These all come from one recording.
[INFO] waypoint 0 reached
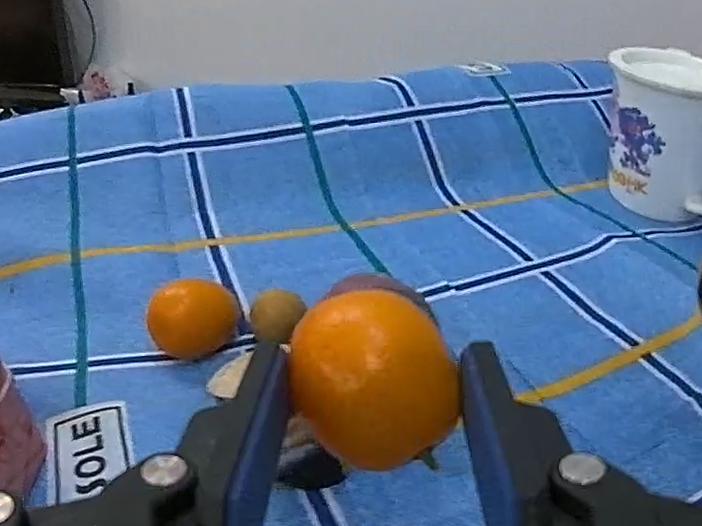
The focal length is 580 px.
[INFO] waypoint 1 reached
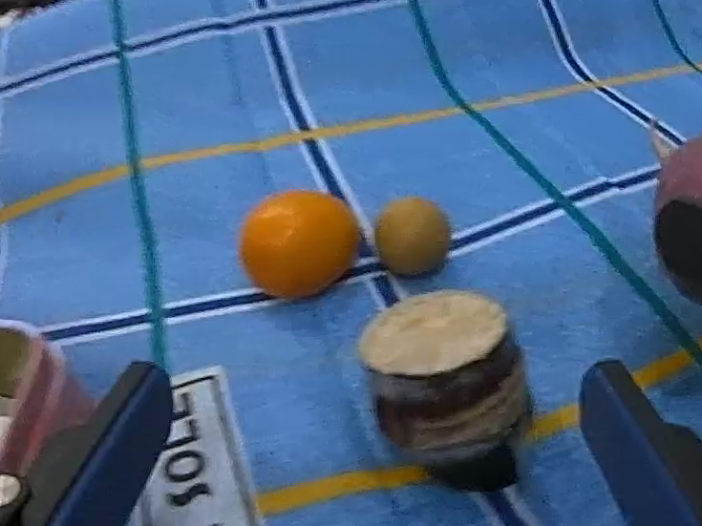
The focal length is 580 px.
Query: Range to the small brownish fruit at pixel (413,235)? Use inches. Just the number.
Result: 7.5
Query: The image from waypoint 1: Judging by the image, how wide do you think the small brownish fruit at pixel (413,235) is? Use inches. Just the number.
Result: 1.0
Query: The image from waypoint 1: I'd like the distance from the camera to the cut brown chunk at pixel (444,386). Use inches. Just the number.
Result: 4.9
